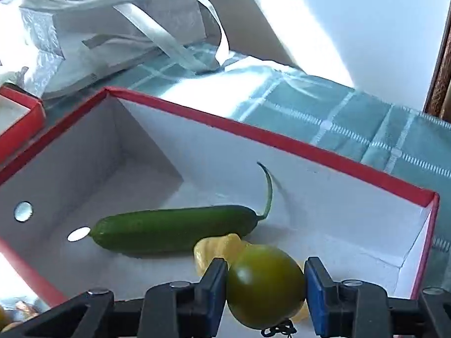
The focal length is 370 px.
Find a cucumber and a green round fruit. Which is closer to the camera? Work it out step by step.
Cucumber: at (171, 229), depth ≈ 28.3 cm
Green round fruit: at (264, 278), depth ≈ 12.8 cm
Comparison: 12.8 < 28.3
Answer: green round fruit
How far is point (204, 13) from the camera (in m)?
0.635
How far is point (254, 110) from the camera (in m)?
0.448
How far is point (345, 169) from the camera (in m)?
0.261
